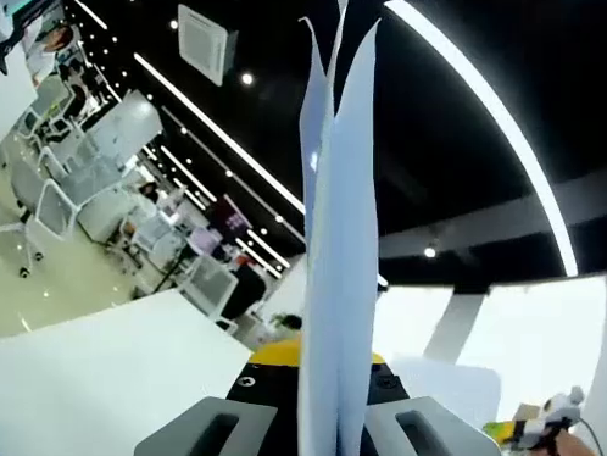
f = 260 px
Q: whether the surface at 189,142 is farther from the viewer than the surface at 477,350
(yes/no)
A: yes
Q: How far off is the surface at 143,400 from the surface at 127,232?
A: 3.31 metres
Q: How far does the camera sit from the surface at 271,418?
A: 0.06 metres
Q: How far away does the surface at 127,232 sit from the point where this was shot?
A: 2.74 metres
